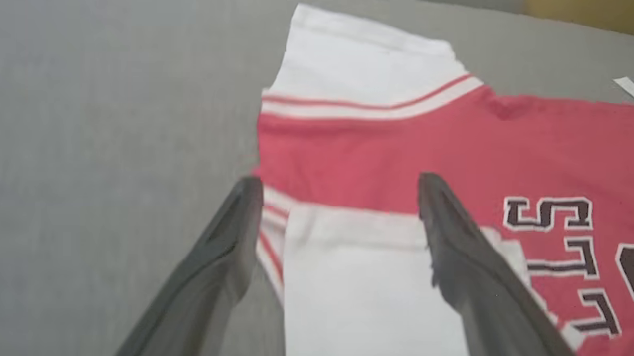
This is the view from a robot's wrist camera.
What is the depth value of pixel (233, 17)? Its depth is about 29.9 cm.
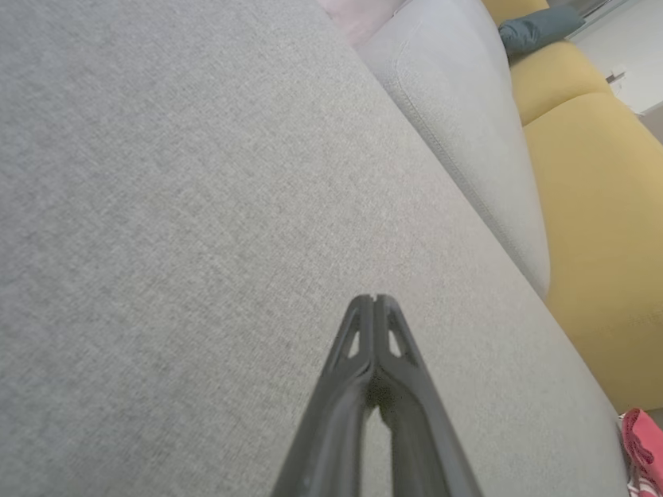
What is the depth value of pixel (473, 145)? Its depth is about 65.0 cm.
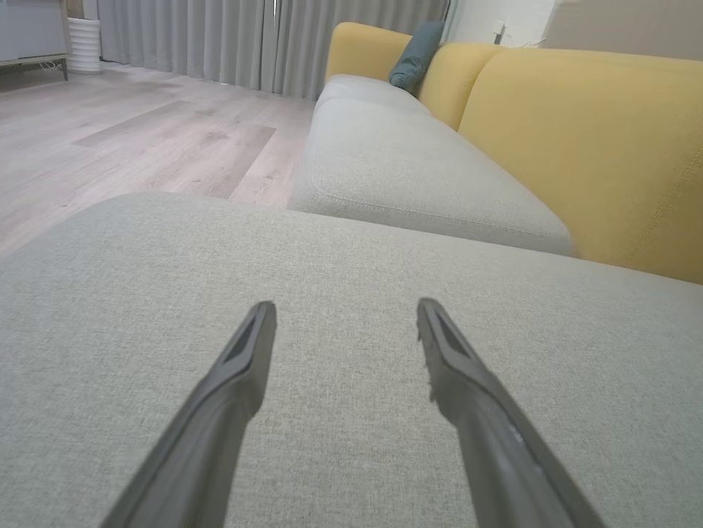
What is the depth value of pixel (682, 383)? Its depth is about 28.6 cm.
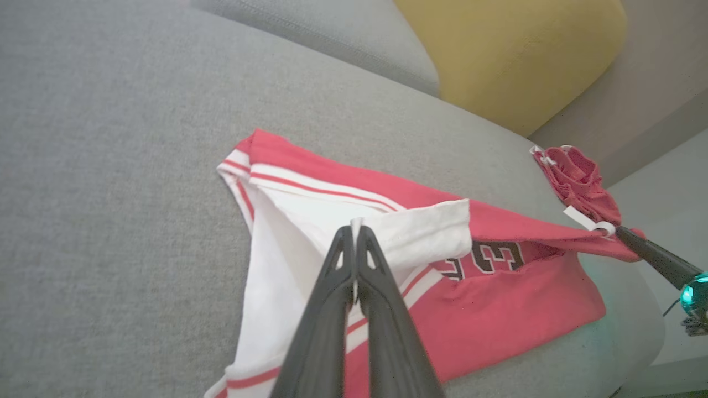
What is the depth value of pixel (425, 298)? Its depth is about 19.2 cm.
